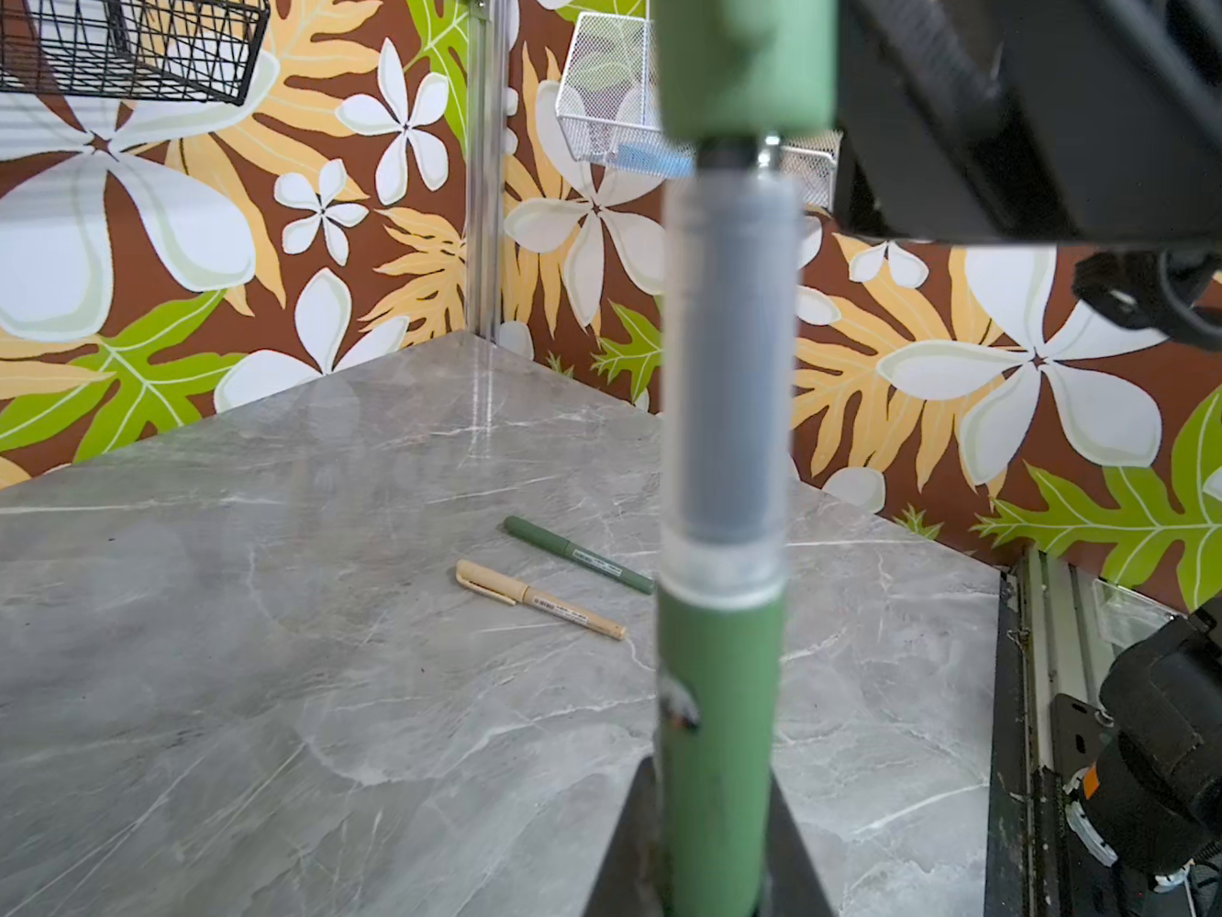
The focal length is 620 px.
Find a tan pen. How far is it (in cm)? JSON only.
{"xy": [493, 584], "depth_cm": 46.1}
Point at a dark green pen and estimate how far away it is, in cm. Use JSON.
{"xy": [541, 538], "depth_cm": 51.4}
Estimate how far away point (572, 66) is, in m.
0.548
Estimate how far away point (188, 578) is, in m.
0.419
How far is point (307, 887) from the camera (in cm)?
29.4
